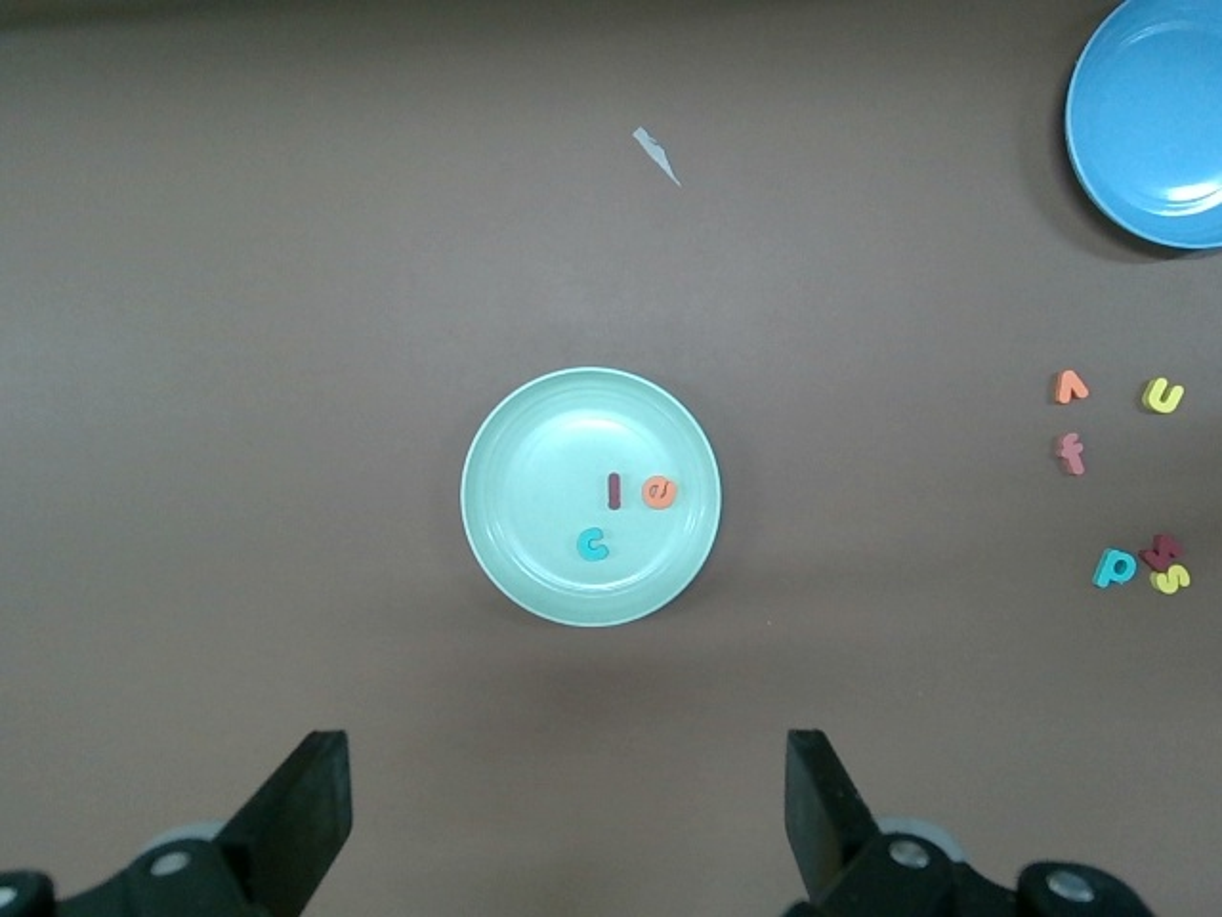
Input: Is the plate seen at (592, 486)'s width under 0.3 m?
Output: yes
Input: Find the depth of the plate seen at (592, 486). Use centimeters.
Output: 57.7
